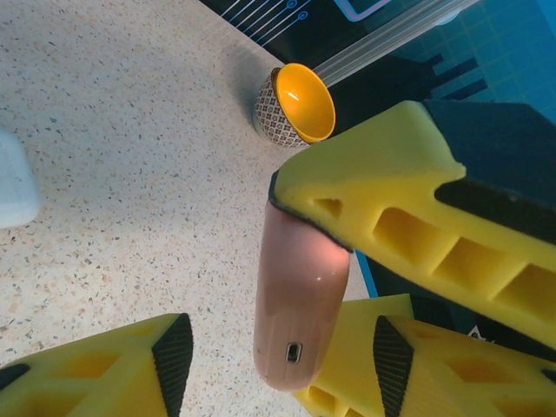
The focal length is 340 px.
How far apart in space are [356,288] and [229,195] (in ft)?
1.02

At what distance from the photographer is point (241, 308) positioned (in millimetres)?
332

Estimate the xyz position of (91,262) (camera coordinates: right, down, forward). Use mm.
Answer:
(-127, 37, 229)

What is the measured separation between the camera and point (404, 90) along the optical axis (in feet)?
2.16

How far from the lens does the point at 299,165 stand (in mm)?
75

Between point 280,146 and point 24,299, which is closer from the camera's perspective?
point 24,299

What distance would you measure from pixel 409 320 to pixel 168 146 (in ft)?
0.96

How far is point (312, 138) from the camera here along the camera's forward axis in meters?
0.45

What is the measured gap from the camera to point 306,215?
0.237 feet

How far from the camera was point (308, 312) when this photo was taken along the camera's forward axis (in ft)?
0.26

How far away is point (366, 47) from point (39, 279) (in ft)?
2.22

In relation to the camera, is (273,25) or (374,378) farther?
(273,25)

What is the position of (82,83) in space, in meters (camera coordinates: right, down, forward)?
(-0.158, -0.101, 0.272)

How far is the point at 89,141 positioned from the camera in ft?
0.85

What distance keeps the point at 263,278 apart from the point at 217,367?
24.1cm

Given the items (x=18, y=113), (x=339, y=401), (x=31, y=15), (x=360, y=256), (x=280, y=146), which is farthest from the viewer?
(x=360, y=256)

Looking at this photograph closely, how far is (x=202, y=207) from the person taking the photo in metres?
0.34

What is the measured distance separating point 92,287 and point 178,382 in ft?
0.55

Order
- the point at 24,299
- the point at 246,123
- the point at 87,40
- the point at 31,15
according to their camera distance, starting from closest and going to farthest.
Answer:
the point at 24,299 → the point at 31,15 → the point at 87,40 → the point at 246,123

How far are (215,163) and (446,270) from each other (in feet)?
1.10

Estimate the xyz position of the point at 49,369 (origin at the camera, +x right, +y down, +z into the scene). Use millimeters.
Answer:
(-44, 31, 65)

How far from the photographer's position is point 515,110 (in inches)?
2.41

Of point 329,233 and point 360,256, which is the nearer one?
point 329,233
